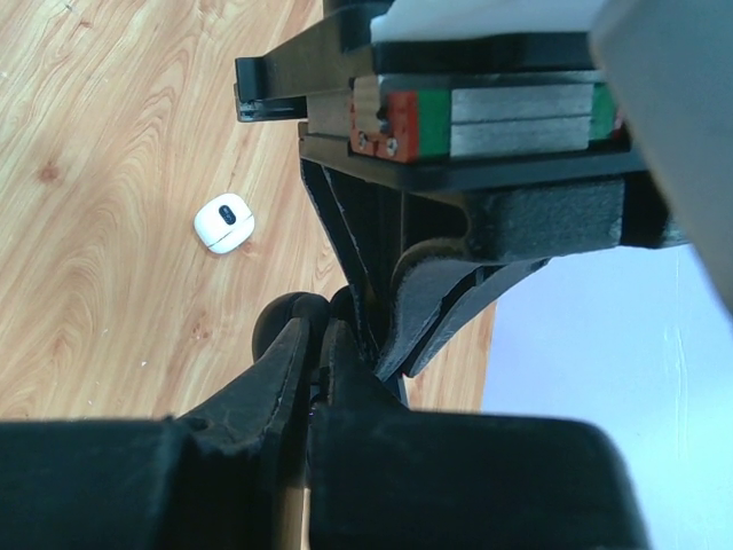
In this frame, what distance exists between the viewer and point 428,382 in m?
0.625

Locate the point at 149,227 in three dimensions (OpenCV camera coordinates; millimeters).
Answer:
(-182, -40, 400)

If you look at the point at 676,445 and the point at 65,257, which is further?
the point at 676,445

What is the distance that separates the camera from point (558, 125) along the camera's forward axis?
0.069m

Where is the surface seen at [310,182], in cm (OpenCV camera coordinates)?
(-1.7, -2.9, 15.1)

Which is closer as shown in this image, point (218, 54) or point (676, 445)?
point (218, 54)

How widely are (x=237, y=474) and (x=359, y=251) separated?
0.097 meters

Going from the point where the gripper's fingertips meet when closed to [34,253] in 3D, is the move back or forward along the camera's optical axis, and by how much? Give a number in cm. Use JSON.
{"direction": "forward", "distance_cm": 19.0}

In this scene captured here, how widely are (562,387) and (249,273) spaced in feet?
1.381

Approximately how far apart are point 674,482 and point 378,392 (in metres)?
0.560

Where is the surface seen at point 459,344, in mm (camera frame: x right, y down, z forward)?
(125, 94, 679)

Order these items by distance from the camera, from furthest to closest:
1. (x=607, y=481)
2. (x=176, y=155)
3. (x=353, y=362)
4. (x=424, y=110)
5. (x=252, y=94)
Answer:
(x=176, y=155) > (x=252, y=94) > (x=353, y=362) > (x=424, y=110) > (x=607, y=481)

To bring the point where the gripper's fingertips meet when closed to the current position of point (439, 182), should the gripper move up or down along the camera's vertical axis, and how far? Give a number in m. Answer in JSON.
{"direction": "up", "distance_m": 0.030}

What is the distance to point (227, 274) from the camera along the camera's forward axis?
1.467ft

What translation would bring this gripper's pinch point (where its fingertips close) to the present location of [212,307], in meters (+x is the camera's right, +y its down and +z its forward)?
(-0.122, 0.012, 0.284)

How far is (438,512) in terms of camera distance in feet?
0.099

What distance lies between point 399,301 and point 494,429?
0.272ft

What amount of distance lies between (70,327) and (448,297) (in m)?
0.332

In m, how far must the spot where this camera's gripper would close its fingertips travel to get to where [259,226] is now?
0.346

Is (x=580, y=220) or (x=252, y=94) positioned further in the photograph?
(x=252, y=94)

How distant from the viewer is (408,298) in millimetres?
115

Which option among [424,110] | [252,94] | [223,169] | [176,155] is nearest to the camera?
[424,110]

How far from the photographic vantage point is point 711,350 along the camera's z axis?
1.780 ft

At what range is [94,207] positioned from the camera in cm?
37.1

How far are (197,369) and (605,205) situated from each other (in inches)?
15.67

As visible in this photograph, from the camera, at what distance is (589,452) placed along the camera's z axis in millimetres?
33

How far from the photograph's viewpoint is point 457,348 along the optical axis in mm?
675
